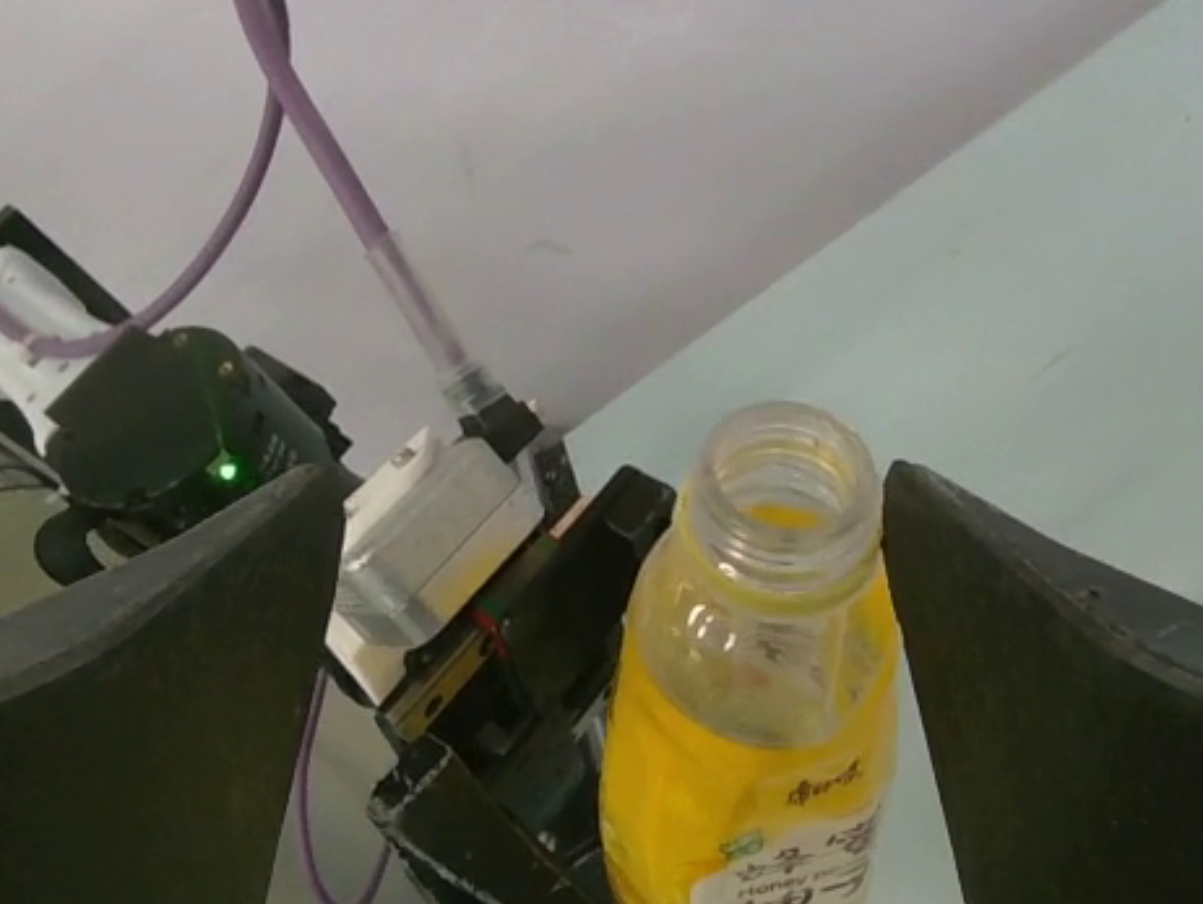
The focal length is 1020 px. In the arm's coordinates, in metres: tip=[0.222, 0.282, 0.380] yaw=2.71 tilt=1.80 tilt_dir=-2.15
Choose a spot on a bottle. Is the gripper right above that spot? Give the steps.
Bottle: pixel (748, 767)
Going straight down, the gripper lands at: (675, 559)
Offset right in the image ≈ -0.008 m, after correcting for the viewing angle (in raw pixels, the point is right of the landing spot)
Offset up in the image ≈ -0.015 m
Image right, in the arm's axes = (cos(yaw), sin(yaw)) = (cos(2.71), sin(2.71)) = (-0.908, 0.418)
Image up, in the arm's axes = (-sin(yaw), cos(yaw)) = (-0.418, -0.908)
Move = offset right · image right + offset up · image up = -0.008 · (-0.908, 0.418) + (-0.015) · (-0.418, -0.908) = (0.014, 0.010) m
Target = tip + move = (0.222, 0.282) + (0.014, 0.010) = (0.236, 0.292) m
Length of the move = √(0.014² + 0.010²) = 0.017 m
Lined up (within 0.02 m)? 0.017 < 0.02, so yes
